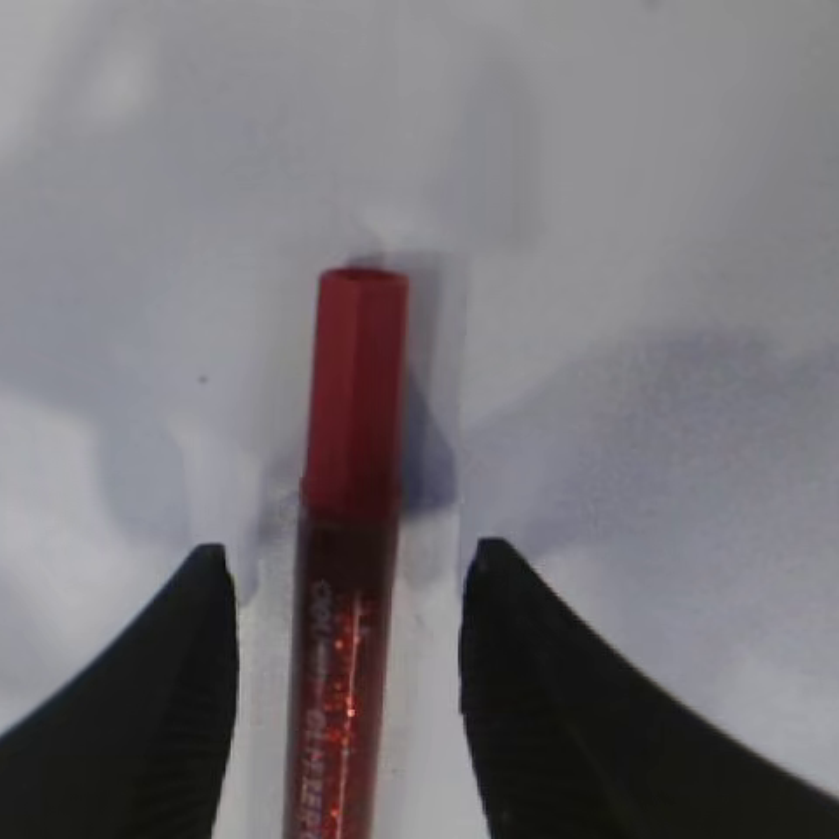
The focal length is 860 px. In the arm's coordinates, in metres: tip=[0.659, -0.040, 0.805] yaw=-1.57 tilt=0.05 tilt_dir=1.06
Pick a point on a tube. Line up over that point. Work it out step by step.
Tube: pixel (350, 579)
Going straight down, the gripper lands at: (345, 566)
Error right in the picture ≈ 0.001 m
Error up in the picture ≈ 0.002 m
Picture right, in the arm's axes = (cos(yaw), sin(yaw)) = (cos(-1.57), sin(-1.57)) = (0.001, -1.000)
Picture up, in the arm's axes = (-sin(yaw), cos(yaw)) = (1.000, 0.001)
Move = error right × picture right + error up × picture up = 0.001 × (0.001, -1.000) + 0.002 × (1.000, 0.001) = (0.002, -0.001) m
New position = tip + move = (0.659, -0.040) + (0.002, -0.001) = (0.661, -0.041) m
Distance to move = √(0.002² + (-0.001)²) = 0.002 m
Already lined up (within 0.02 m)? 0.002 < 0.02, so yes
